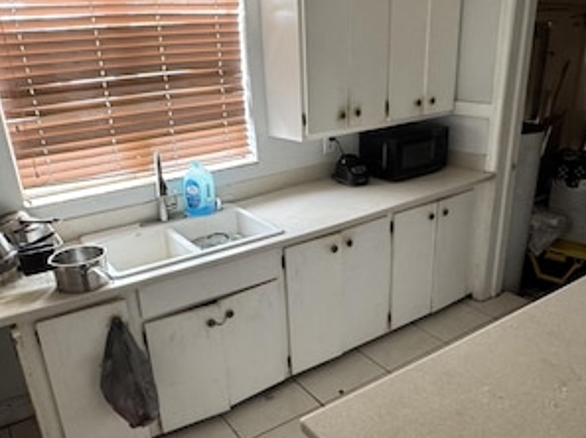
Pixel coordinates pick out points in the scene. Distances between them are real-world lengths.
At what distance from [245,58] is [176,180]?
2.27ft

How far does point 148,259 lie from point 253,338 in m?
0.62

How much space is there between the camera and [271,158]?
2.69m

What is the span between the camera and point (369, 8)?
2.44m

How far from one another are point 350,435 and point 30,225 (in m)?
1.50

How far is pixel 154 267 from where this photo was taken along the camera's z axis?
6.18ft

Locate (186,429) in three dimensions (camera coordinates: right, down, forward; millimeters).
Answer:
(-493, 961, 2174)

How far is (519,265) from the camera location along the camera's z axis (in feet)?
10.7

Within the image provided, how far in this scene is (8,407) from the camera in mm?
2204

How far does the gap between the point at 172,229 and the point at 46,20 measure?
0.99 meters

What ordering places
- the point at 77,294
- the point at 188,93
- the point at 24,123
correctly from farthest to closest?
the point at 188,93, the point at 24,123, the point at 77,294

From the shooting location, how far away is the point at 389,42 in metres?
2.56

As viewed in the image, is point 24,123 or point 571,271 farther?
point 571,271

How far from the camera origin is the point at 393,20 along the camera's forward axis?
2.54 meters

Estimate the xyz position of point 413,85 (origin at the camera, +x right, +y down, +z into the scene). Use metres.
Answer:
(0.62, -0.69, 2.73)

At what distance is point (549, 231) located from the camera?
328 cm

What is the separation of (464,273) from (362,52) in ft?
4.86

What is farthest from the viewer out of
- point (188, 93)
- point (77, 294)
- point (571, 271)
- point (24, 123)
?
point (571, 271)

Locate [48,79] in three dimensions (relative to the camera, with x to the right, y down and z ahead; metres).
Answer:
(-1.02, -0.57, 2.04)

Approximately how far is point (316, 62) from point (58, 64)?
1.12 metres

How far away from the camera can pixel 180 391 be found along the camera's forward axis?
2.04 metres

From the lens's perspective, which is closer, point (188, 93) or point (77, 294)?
point (77, 294)

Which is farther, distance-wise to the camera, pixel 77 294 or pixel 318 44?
pixel 318 44
